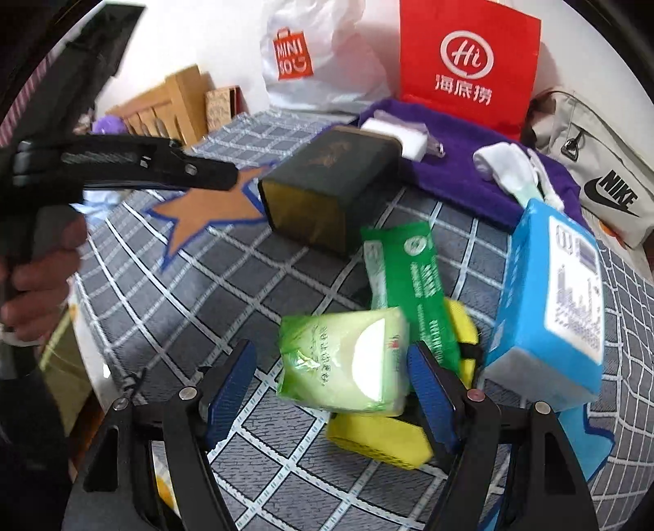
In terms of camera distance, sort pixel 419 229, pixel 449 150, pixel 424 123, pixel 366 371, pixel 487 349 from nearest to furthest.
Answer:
1. pixel 366 371
2. pixel 487 349
3. pixel 419 229
4. pixel 449 150
5. pixel 424 123

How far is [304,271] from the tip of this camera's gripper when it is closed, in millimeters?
86

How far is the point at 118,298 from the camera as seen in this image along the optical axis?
18.8 centimetres

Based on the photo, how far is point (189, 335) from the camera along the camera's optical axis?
17.0 centimetres

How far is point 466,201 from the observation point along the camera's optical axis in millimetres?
216

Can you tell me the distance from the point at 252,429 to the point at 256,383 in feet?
0.11

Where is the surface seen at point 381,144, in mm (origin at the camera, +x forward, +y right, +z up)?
(200, 44, 119)

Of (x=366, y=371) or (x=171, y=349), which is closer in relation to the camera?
(x=366, y=371)

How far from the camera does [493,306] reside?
0.566 ft

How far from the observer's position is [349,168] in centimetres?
17.5

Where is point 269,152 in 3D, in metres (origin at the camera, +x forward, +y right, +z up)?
(0.319, -0.088, 0.179)

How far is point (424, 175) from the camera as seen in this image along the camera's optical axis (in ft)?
0.74

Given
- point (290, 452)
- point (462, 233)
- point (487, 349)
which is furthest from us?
point (462, 233)

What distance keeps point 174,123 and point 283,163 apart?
1.02m

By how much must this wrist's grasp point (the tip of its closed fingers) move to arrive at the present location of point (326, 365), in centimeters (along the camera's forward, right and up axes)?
(-2.6, -0.3, -0.1)

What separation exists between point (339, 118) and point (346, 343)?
1.347 feet

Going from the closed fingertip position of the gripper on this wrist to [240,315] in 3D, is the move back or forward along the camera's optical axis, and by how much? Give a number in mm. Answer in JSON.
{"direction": "forward", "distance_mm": 49}

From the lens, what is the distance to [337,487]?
0.368ft

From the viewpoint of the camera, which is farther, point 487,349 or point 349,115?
point 349,115

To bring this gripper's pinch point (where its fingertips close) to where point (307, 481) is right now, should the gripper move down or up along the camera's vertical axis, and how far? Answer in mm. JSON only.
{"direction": "down", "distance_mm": 86}

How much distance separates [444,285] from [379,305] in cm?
7.0

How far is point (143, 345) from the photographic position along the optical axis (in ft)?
0.53

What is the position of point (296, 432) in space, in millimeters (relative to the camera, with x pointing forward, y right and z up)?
(134, -22, -95)

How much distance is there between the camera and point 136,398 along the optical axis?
0.13m

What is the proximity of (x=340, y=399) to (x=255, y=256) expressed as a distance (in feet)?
0.49

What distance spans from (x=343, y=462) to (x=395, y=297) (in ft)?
0.35
